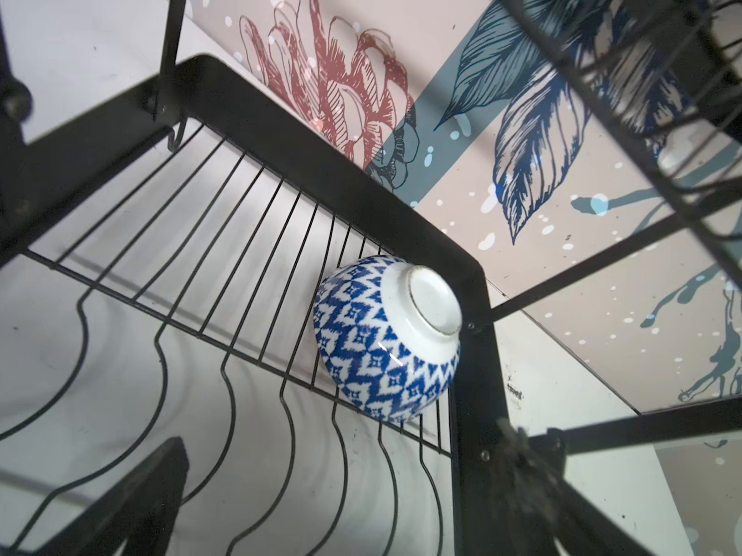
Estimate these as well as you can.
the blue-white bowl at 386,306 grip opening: 9.4 centimetres
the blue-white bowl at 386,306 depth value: 19.0 centimetres
